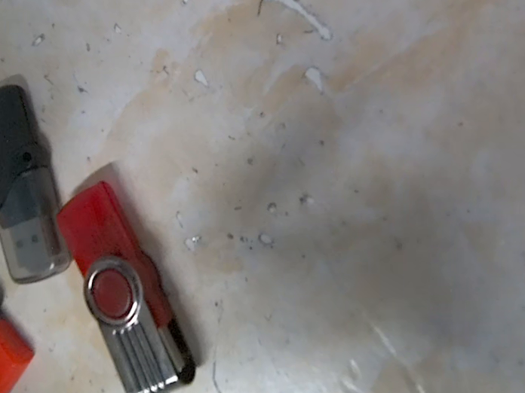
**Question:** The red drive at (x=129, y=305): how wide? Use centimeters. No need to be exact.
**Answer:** 2

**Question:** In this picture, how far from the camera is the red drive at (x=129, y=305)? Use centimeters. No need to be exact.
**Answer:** 13

